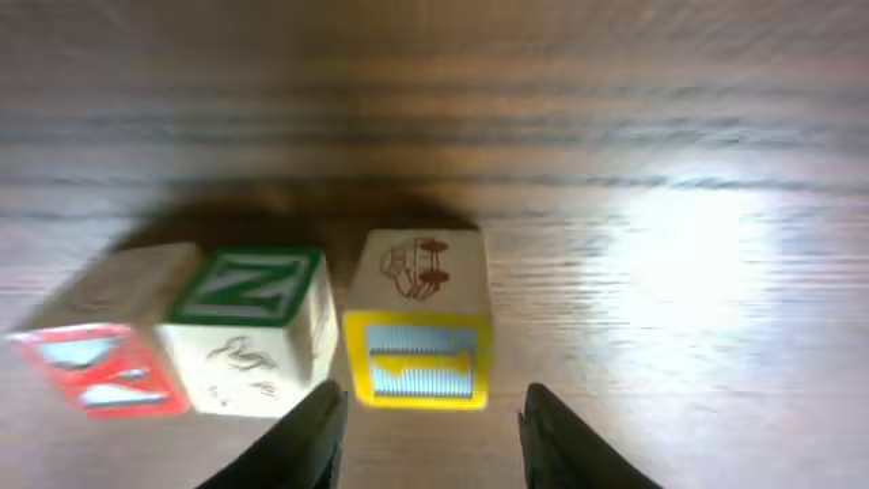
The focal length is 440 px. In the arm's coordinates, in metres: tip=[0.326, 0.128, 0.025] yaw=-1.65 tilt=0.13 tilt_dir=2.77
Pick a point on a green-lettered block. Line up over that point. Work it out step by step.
Green-lettered block: pixel (260, 326)
Going straight down, the gripper lands at: (430, 396)
Gap right in the image ≈ -0.035 m
Gap up in the image ≈ 0.017 m
Image right, in the arm's axes = (cos(yaw), sin(yaw)) = (cos(-1.65), sin(-1.65)) = (-0.079, -0.997)
Image up, in the arm's axes = (-sin(yaw), cos(yaw)) = (0.997, -0.079)
Move = gap right × image right + gap up × image up = -0.035 × (-0.079, -0.997) + 0.017 × (0.997, -0.079) = (0.020, 0.034) m
Goal = tip + move = (0.326, 0.128) + (0.020, 0.034) = (0.346, 0.162) m
Length of the move = √(0.020² + 0.034²) = 0.039 m
Already lined up (within 0.02 m)? 0.039 ≥ 0.02, so no
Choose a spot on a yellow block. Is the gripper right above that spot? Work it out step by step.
Yellow block: pixel (414, 319)
Going straight down, the gripper lands at: (430, 396)
Gap right in the image ≈ -0.004 m
Gap up in the image ≈ 0.022 m
Image right, in the arm's axes = (cos(yaw), sin(yaw)) = (cos(-1.65), sin(-1.65)) = (-0.079, -0.997)
Image up, in the arm's axes = (-sin(yaw), cos(yaw)) = (0.997, -0.079)
Move = gap right × image right + gap up × image up = -0.004 × (-0.079, -0.997) + 0.022 × (0.997, -0.079) = (0.022, 0.002) m
Goal = tip + move = (0.326, 0.128) + (0.022, 0.002) = (0.348, 0.130) m
Length of the move = √(0.022² + 0.002²) = 0.022 m
Lined up (within 0.02 m)? 0.022 ≥ 0.02, so no
